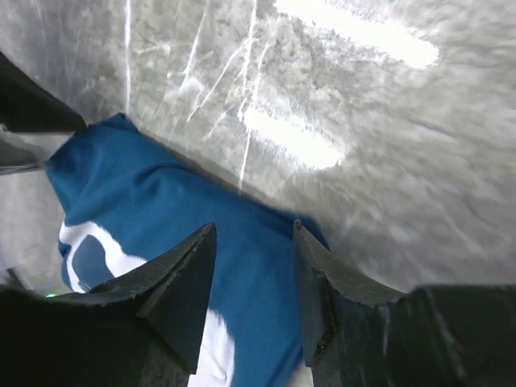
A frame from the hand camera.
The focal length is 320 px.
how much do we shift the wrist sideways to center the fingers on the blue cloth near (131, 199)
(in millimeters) left 81 millimeters
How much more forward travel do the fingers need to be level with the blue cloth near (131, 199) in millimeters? approximately 46 millimeters
